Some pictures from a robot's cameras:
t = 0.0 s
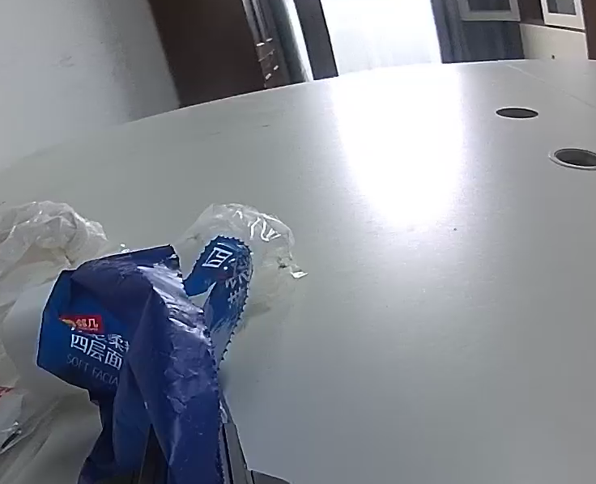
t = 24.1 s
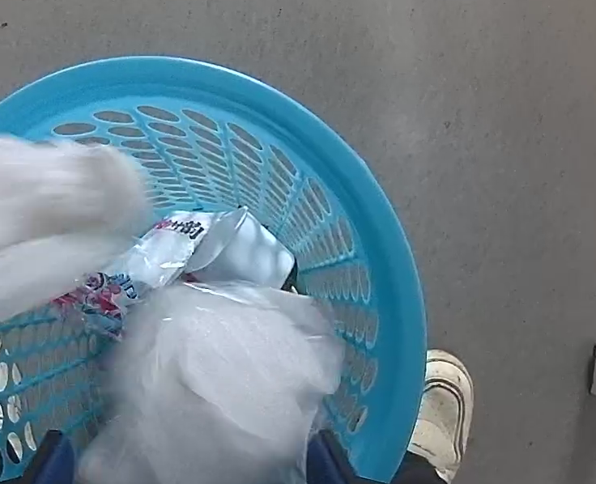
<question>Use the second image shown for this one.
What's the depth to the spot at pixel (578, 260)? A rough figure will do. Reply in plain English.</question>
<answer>Roughly 46 cm.</answer>
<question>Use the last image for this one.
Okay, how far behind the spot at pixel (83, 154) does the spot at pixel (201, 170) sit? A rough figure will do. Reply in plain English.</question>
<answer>It's 18 cm deeper.</answer>
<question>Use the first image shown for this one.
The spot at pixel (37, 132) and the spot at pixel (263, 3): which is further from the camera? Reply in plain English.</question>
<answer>The spot at pixel (263, 3) is more distant.</answer>
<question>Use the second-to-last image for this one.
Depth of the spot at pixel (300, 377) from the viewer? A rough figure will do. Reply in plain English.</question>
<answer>Estimated at 23 cm.</answer>
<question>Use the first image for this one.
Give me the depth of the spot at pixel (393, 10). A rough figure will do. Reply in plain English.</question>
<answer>I'd say 318 cm.</answer>
